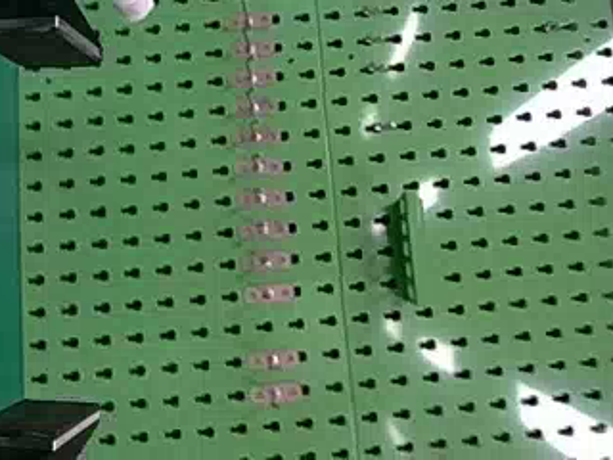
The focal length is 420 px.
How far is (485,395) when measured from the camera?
62.5 centimetres

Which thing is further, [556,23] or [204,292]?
[556,23]

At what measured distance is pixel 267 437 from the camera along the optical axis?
61.9 centimetres

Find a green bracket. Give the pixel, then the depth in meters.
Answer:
[410,250], 0.571 meters

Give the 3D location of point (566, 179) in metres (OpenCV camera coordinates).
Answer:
(0.418, -0.082, 0.658)

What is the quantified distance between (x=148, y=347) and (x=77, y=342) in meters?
0.12

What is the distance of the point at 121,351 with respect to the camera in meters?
0.63

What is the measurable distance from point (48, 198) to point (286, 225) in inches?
14.97

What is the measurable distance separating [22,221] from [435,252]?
2.149 ft

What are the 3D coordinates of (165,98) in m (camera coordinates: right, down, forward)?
(-0.228, -0.213, 0.672)

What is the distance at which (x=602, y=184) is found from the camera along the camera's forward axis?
0.66m

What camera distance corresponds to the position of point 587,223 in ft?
2.13

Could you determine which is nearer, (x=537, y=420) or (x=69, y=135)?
(x=537, y=420)

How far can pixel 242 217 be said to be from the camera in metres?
0.65

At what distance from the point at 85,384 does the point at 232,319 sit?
0.24 meters

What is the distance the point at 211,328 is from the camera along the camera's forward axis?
0.64m

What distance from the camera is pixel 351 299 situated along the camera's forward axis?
639 mm

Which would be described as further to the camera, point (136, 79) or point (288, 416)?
point (136, 79)
